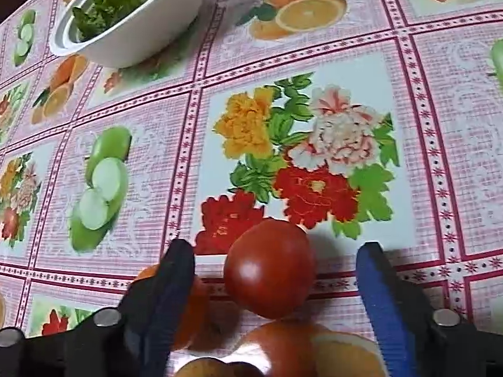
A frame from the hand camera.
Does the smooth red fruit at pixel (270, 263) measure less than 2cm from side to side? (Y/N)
N

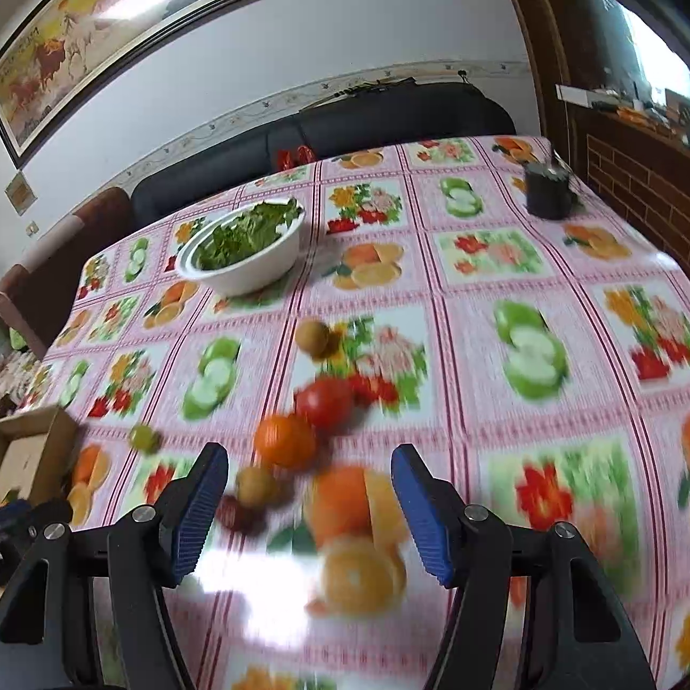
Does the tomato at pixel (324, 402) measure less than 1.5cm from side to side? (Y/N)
N

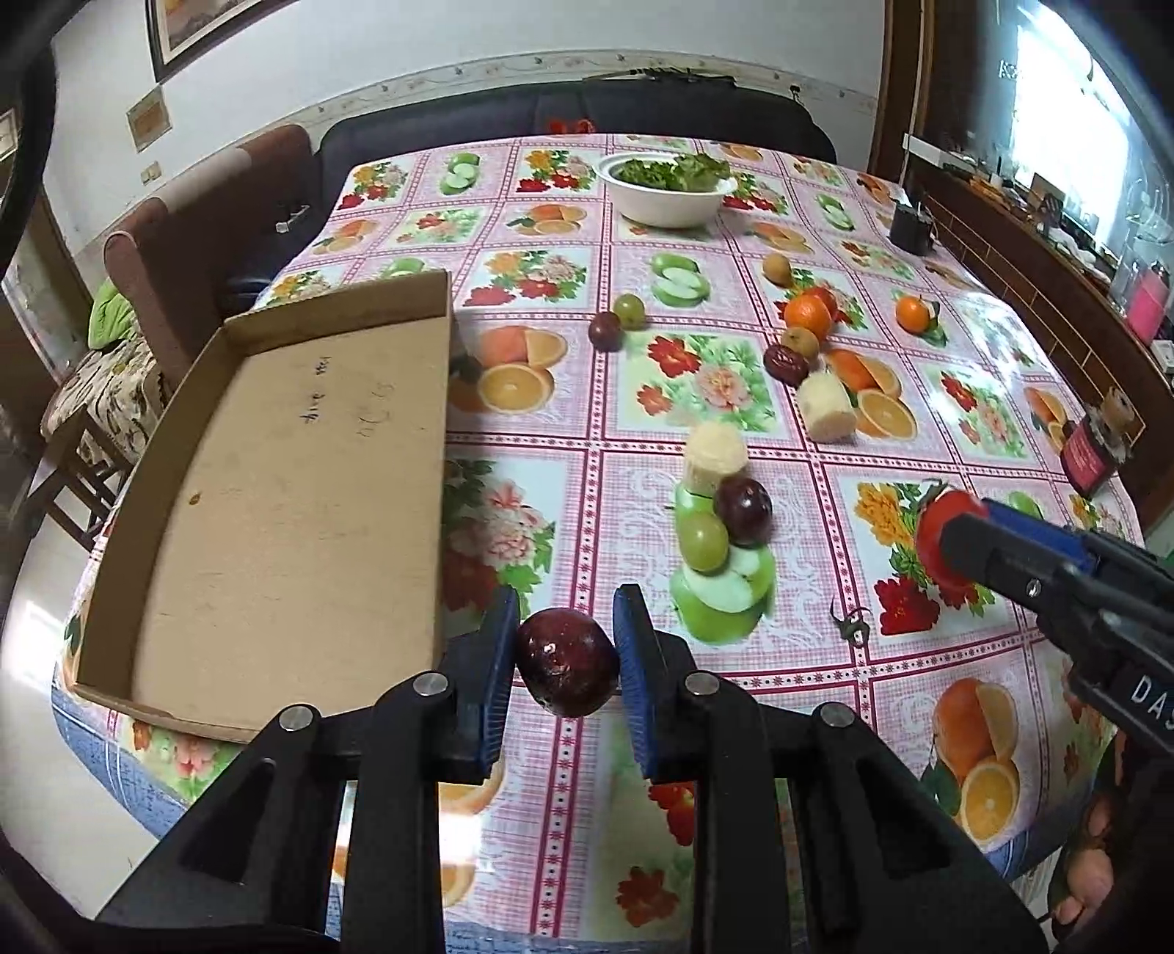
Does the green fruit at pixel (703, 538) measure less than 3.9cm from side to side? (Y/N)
Y

